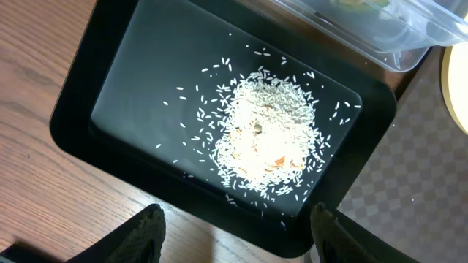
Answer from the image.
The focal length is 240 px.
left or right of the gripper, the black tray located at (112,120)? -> To reach the black tray located at (112,120), the hand has to go left.
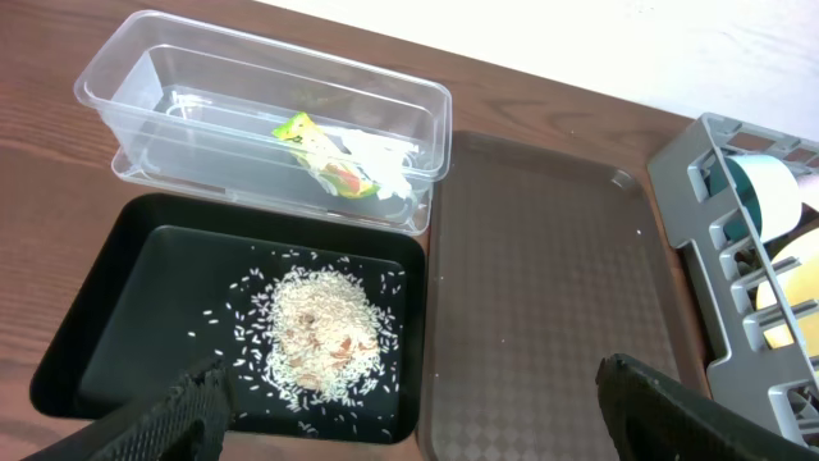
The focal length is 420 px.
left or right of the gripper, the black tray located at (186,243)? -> To reach the black tray located at (186,243), the hand has to go left.
